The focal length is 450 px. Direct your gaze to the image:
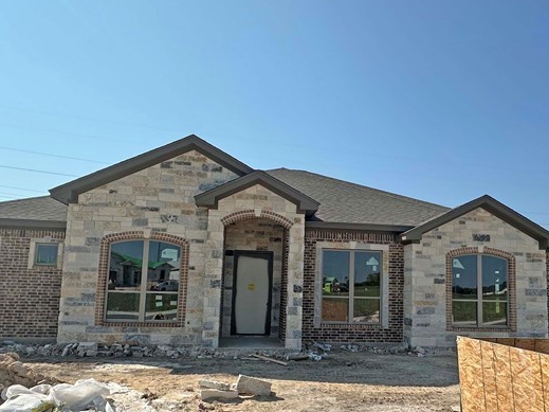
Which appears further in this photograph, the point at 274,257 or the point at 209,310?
the point at 274,257

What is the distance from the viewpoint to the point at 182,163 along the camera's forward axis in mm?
13302

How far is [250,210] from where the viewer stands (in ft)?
42.1

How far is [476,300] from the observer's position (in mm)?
13308

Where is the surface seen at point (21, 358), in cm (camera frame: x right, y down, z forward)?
(-602, 372, 1113)

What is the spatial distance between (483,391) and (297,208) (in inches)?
324

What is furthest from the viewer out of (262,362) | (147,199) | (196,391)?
(147,199)

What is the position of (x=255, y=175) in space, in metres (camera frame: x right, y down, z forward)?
(-0.48, -0.78, 12.80)

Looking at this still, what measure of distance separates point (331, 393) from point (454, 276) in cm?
709

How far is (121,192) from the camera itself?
1310 centimetres

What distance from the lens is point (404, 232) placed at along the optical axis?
13658 mm

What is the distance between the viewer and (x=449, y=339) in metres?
13.0

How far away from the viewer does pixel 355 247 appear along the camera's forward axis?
45.1 ft

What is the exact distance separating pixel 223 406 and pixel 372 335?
23.8 feet

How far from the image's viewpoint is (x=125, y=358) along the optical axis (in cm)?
1164

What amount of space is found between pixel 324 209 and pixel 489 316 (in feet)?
20.3

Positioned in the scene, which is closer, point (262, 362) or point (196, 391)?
point (196, 391)

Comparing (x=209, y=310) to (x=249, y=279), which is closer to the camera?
(x=209, y=310)

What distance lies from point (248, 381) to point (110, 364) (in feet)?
14.9

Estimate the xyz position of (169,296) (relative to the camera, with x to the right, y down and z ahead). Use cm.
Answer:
(-286, 256, 1270)

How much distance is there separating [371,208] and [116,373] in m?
9.64

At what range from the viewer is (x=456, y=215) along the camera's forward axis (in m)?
13.5

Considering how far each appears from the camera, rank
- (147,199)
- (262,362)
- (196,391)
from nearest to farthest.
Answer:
1. (196,391)
2. (262,362)
3. (147,199)
